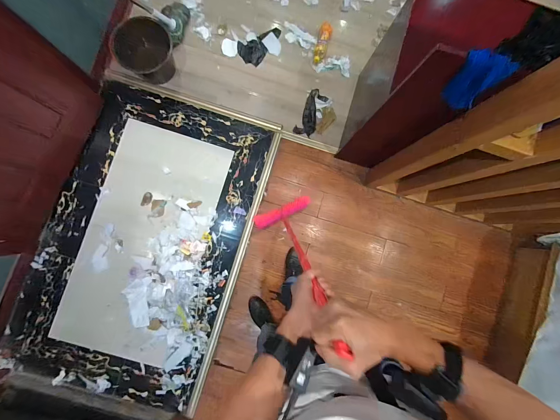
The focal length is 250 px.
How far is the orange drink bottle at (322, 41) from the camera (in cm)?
141.0
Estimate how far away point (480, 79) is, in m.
0.56
